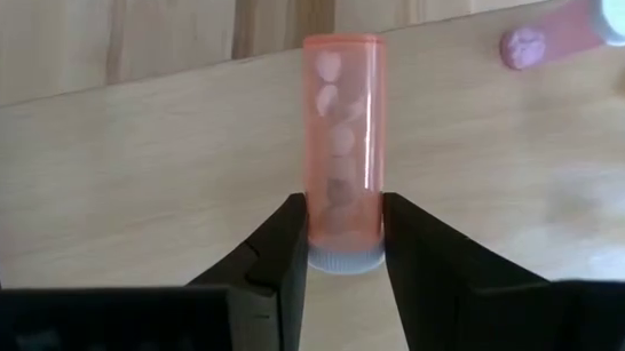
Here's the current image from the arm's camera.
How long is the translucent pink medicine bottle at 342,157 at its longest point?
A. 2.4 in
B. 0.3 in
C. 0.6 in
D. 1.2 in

A

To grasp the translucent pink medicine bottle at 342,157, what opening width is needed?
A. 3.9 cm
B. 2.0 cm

B

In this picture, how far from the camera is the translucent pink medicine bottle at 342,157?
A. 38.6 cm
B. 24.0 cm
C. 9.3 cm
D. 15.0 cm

C

